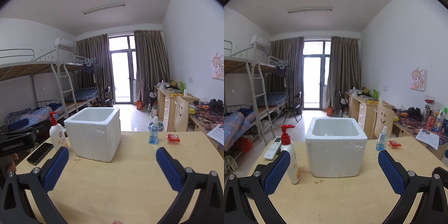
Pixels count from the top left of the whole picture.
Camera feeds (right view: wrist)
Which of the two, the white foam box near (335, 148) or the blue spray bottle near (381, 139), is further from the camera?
The blue spray bottle is further away.

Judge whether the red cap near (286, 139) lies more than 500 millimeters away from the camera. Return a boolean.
False

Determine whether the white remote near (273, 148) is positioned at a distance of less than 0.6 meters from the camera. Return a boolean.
True

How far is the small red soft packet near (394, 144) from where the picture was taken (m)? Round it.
About 0.50 meters from the camera.

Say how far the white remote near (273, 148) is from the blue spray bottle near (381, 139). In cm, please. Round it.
52 centimeters

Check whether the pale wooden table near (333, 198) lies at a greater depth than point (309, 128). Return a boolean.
False

